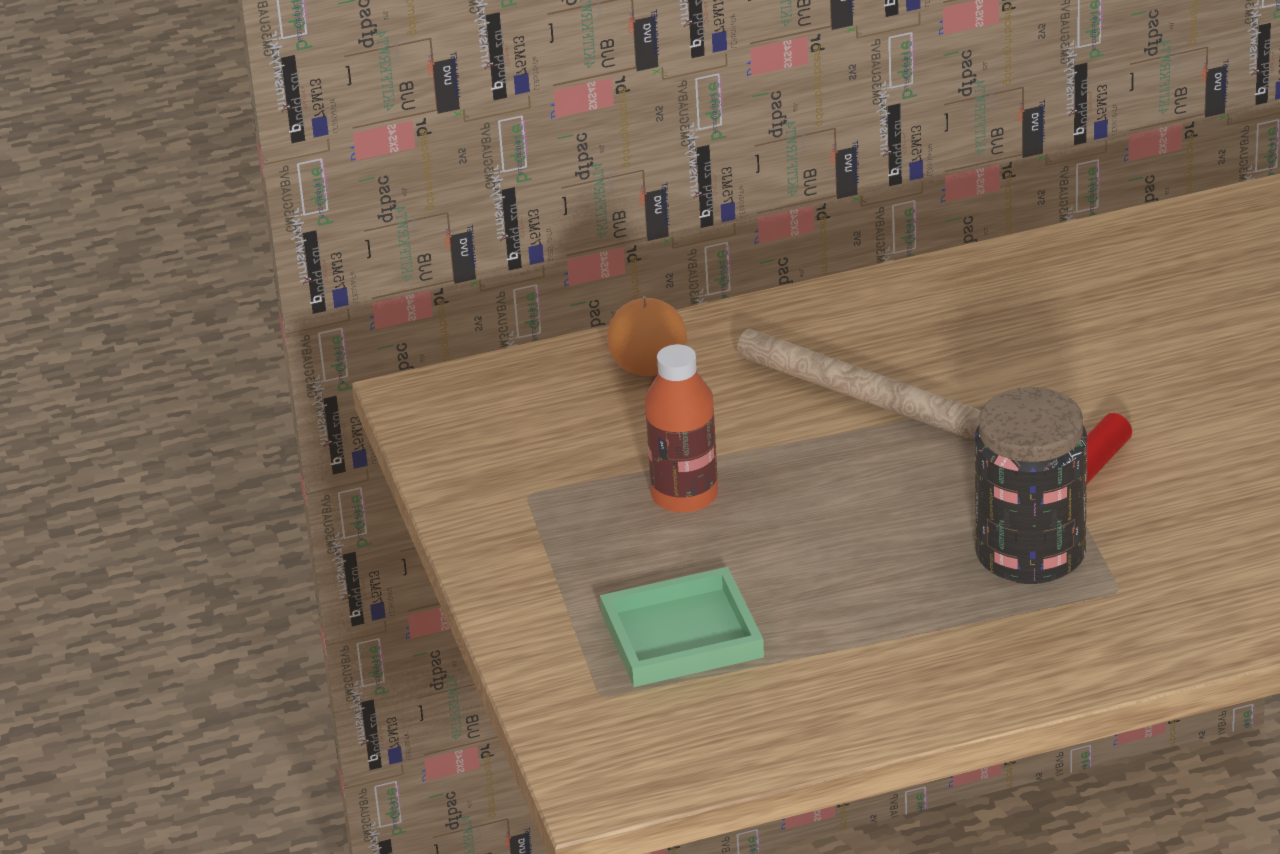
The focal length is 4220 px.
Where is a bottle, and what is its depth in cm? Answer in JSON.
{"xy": [681, 434], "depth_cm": 328.9}
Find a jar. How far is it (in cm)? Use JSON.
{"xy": [1030, 485], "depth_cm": 317.6}
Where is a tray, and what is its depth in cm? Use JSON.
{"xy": [681, 626], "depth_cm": 322.0}
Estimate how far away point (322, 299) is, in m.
3.753
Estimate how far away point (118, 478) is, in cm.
486.6
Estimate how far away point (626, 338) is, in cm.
344.7
